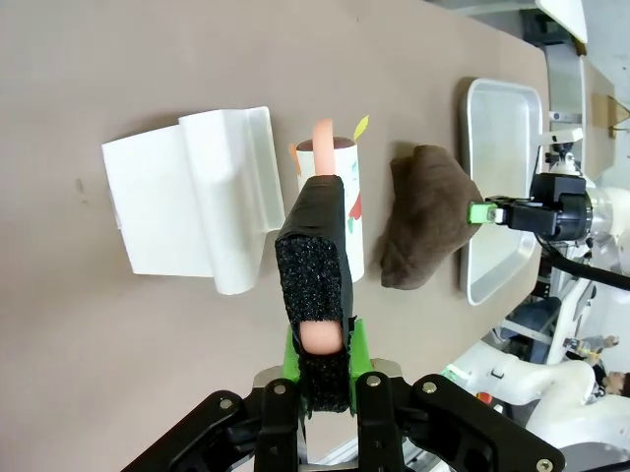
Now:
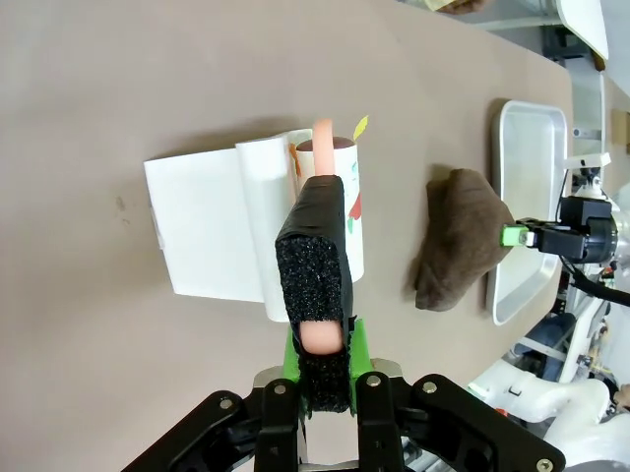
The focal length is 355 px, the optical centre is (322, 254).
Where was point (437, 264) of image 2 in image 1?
[402, 241]
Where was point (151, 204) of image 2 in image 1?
[108, 185]
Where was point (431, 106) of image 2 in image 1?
[393, 84]
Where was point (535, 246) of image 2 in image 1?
[504, 223]
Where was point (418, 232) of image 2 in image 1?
[384, 210]
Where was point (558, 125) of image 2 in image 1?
[532, 105]
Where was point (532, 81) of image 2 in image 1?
[502, 60]
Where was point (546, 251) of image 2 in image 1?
[517, 227]
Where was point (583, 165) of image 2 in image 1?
[554, 141]
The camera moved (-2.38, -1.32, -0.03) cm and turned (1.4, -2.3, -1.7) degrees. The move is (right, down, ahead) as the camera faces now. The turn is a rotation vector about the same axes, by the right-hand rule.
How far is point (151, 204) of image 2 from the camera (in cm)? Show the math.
Match in image 1: (108, 185)
Lens distortion: too large to triangulate
Depth by eye ≈ 23.5 cm
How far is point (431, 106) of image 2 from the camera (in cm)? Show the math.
Match in image 1: (393, 84)
Lens distortion: too large to triangulate
Depth by eye ≈ 37.2 cm
